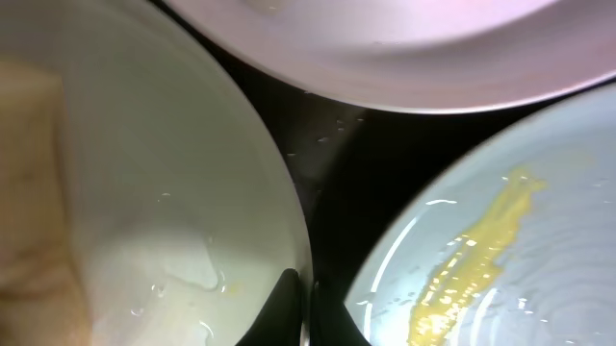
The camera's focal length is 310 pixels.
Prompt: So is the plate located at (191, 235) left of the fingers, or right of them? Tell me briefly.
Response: Left.

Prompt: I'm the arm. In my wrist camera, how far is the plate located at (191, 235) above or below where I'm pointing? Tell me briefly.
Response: 0.4 cm up in the tool frame.

